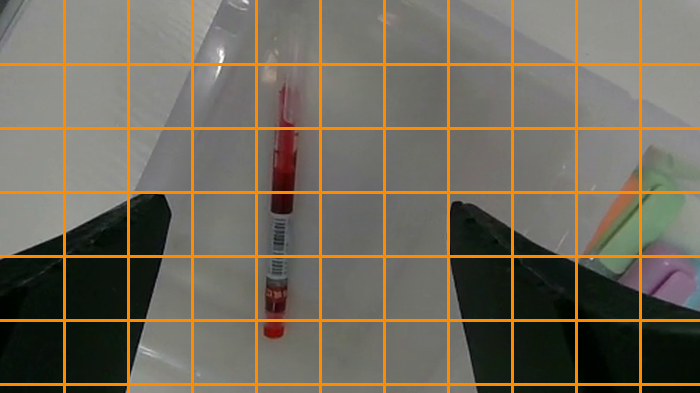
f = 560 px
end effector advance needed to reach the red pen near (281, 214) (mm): 49
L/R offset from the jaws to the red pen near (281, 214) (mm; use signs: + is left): +14
